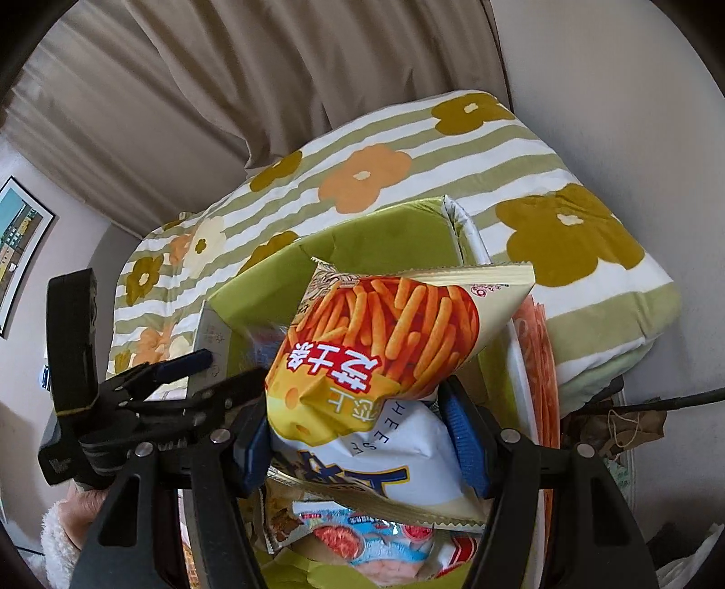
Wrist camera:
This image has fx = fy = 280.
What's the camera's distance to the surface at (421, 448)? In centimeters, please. Depth: 7.6 centimeters.
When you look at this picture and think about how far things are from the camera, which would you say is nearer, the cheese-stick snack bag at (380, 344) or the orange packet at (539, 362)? The cheese-stick snack bag.
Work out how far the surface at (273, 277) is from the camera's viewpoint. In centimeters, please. Estimated at 22.9 centimeters.
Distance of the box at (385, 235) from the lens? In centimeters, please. Somewhere near 20.3 centimeters.
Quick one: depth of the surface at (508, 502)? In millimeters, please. Maybe 45 millimeters.
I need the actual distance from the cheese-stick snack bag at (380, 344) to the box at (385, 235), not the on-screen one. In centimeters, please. Looks like 13.9 centimeters.
